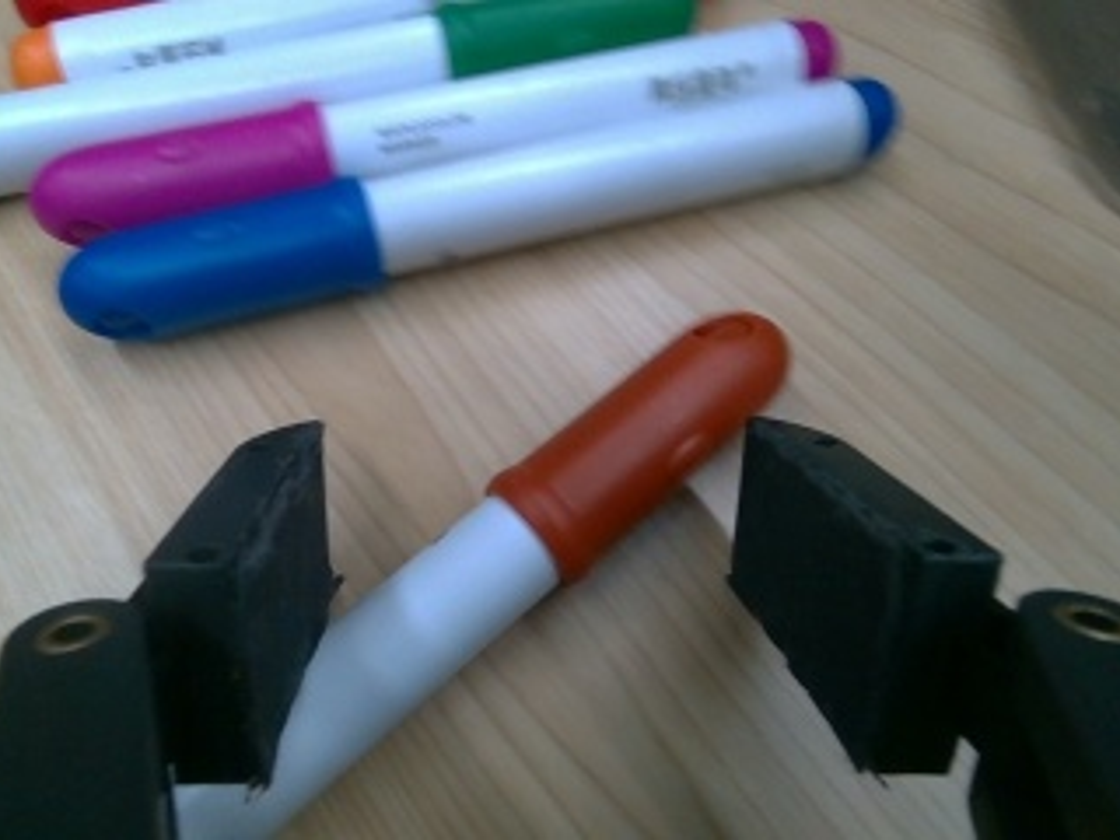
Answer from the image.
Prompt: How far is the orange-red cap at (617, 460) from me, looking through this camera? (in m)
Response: Roughly 0.102 meters.

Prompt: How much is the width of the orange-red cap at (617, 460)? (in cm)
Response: Roughly 1.5 centimeters.

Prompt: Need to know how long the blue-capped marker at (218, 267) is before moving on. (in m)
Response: Roughly 0.132 meters.

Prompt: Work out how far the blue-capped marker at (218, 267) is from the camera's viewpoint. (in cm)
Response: Roughly 10.9 centimeters.

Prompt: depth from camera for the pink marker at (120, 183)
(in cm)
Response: Roughly 11.4 centimeters.

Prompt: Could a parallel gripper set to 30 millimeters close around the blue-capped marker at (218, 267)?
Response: Yes.

